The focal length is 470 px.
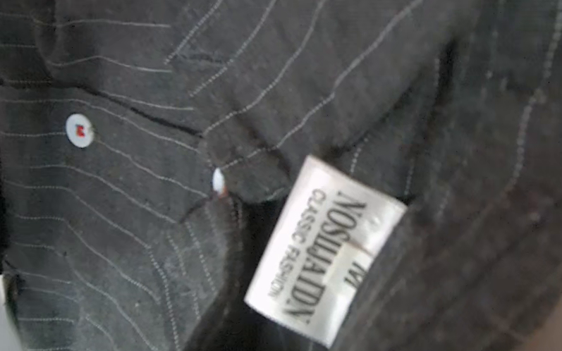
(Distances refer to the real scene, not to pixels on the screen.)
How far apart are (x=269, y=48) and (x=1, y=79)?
5.68 inches

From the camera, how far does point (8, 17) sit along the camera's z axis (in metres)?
0.180

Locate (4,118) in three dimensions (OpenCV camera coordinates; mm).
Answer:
(-105, -21, 205)

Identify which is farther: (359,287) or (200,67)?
(200,67)

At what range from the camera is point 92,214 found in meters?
0.183

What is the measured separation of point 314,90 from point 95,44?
0.318ft

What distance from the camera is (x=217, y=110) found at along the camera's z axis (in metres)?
0.119

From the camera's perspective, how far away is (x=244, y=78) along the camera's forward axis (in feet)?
0.356

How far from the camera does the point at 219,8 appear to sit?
0.110 meters

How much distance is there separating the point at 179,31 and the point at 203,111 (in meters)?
0.021

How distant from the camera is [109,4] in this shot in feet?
0.485

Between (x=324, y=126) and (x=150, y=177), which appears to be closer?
(x=324, y=126)

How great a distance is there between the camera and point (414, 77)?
0.074m

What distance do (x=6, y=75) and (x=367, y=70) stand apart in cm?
16.4

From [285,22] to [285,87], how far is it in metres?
0.012

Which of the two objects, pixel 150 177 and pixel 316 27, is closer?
pixel 316 27

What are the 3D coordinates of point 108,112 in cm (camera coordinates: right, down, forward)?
(-5.3, -1.9, 16.3)

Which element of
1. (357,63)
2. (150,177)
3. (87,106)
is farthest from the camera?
(87,106)

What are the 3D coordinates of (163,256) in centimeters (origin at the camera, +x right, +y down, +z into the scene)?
(-3.3, 2.2, 15.0)

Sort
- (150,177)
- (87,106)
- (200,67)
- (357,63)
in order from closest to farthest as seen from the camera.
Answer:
1. (357,63)
2. (200,67)
3. (150,177)
4. (87,106)

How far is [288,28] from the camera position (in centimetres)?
9.3

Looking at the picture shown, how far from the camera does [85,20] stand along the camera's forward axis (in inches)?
6.34

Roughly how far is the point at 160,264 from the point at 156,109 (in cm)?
4.3
